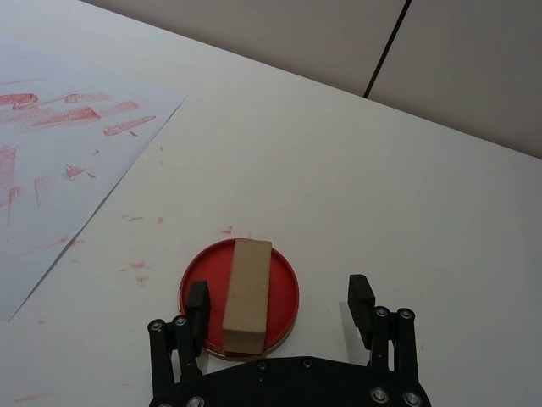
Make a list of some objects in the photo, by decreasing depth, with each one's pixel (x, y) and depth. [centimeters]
1. white paper sheet: [70, 131], 25.1 cm
2. red round ink pad: [212, 264], 20.1 cm
3. wooden block: [245, 315], 15.3 cm

